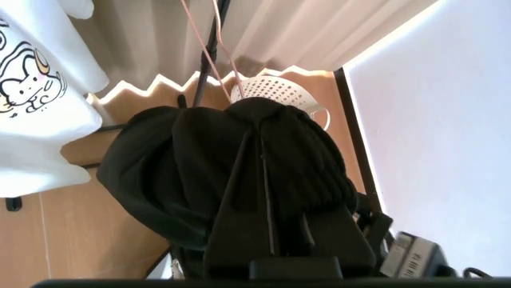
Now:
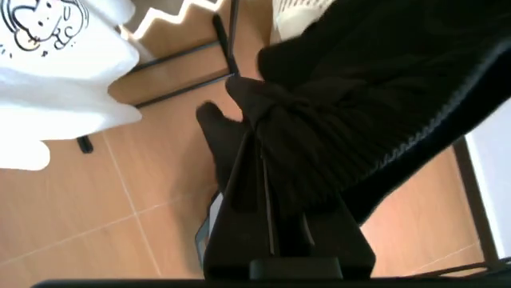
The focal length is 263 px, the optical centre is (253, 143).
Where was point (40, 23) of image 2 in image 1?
[21, 92]
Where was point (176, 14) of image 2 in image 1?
[145, 89]
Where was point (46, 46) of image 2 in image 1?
[18, 110]
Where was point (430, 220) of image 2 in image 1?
out of view
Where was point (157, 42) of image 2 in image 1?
[121, 110]
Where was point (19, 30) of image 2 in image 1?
[1, 96]
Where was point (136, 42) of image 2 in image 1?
[101, 107]
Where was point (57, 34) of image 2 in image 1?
[33, 101]
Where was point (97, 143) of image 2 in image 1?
[29, 202]
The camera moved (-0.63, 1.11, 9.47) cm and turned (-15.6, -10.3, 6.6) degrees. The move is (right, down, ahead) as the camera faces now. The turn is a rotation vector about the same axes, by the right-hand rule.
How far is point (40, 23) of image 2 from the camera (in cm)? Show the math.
Match in image 1: (21, 92)
Lens distortion: small
Corrected for the turn = (21, 92) rotated by (15.6, 10.3, -6.6) degrees = (73, 48)
Disparity in x = 73 − 40 = 33 px
Pixels from centre = 73 − 253 = -180 px
Depth = (focal length × move right − pixels from centre × move ahead) / disparity = (263 × (-0.63) − (-180) × 9.47) / 33 = (-165.69 − (-1704.6)) / 33 = 1538.91 / 33 = 46.6 cm
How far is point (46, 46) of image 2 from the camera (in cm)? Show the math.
Match in image 1: (18, 110)
Lens distortion: small
Corrected for the turn = (18, 110) rotated by (15.6, 10.3, -6.6) degrees = (76, 66)
Disparity in x = 76 − 46 = 30 px
Pixels from centre = 76 − 253 = -177 px
Depth = (focal length × move right − pixels from centre × move ahead) / disparity = (263 × (-0.63) − (-177) × 9.47) / 30 = (-165.69 − (-1676.19)) / 30 = 1510.5 / 30 = 50.4 cm
